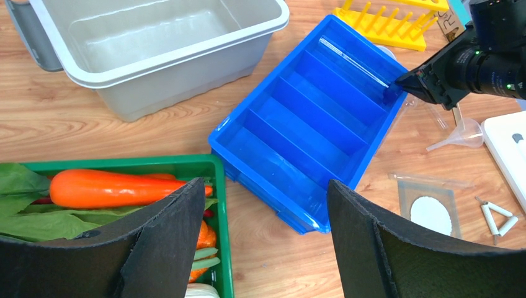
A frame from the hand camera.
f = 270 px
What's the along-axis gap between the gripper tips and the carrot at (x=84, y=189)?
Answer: 7.1 centimeters
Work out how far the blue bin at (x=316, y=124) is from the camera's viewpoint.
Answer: 46.8 centimeters
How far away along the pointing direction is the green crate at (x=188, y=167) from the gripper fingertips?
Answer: 13.3 centimeters
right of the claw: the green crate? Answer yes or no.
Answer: no
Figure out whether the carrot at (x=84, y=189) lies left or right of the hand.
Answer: left
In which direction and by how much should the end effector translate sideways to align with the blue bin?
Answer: 8.6 centimeters right
